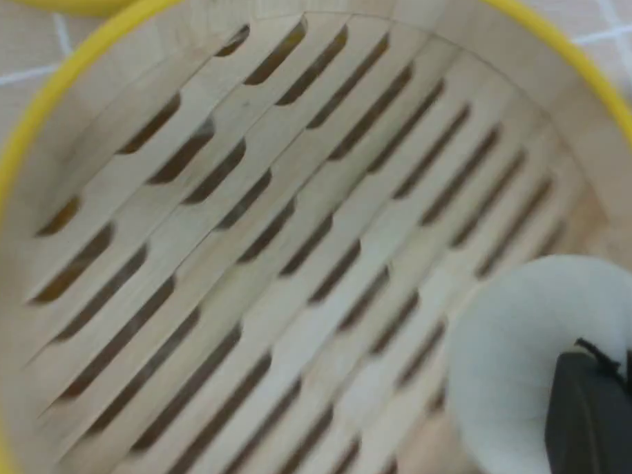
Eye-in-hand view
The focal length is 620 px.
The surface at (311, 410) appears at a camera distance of 21.0 cm.
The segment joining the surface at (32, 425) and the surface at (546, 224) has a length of 18.2 cm.
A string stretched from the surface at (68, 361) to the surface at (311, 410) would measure 8.0 cm.
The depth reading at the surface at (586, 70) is 21.4 cm.
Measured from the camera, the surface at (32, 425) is 19.5 cm away.
